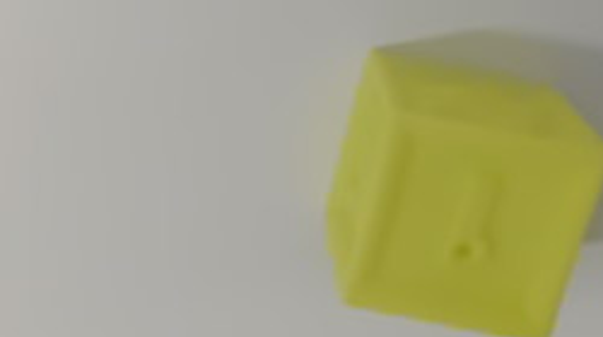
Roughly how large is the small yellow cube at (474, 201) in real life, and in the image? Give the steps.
True size ~ 6.6 cm
Edges: (339, 168), (585, 229)
Size in the image = sqrt((585 - 339)**2 + (229 - 168)**2) = 253 px
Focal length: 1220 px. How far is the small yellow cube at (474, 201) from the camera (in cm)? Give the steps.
Depth = focal length * true size / size in the image = 1220 * 6.6 / 253 = 31.8 cm
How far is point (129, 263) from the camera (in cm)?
36.3
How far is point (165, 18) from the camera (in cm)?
33.9
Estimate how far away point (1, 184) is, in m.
0.355
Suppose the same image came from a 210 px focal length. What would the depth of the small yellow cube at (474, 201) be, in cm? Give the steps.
Depth = focal length * true size / size in the image = 210 * 6.6 / 253 = 5.5 cm
